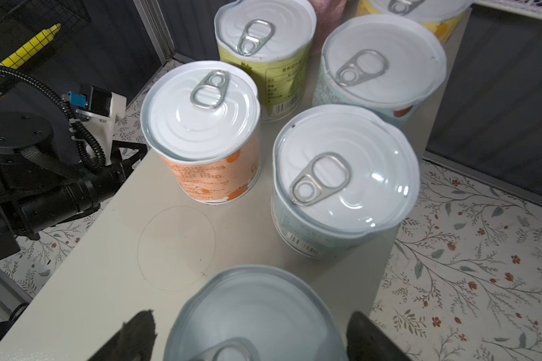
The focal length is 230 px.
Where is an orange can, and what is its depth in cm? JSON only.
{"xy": [201, 105], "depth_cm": 14.3}
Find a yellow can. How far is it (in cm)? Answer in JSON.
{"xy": [265, 25], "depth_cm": 16.9}
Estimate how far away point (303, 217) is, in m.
0.115
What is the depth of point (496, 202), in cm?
51.4
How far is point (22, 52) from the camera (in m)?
0.370
